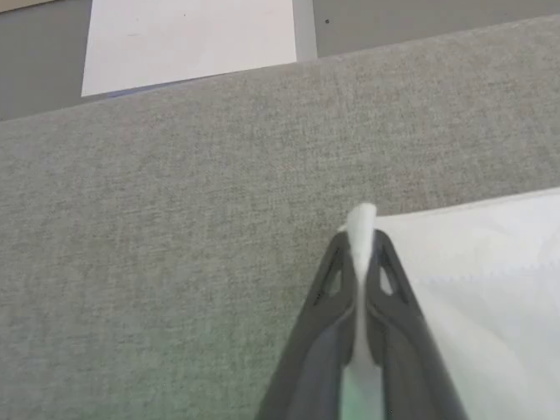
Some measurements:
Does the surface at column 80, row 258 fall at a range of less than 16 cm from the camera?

Yep

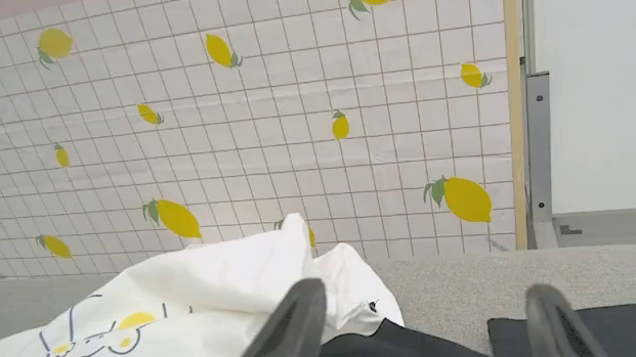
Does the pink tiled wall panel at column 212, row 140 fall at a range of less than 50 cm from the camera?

Nope

